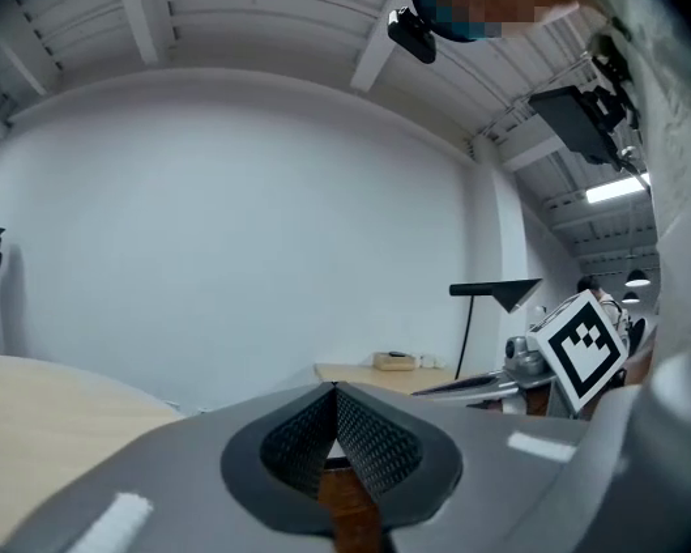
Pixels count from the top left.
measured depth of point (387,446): 5.8 centimeters
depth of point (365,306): 115.0 centimeters
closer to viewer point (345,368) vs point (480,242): point (345,368)
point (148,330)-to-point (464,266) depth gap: 81.9 centimeters
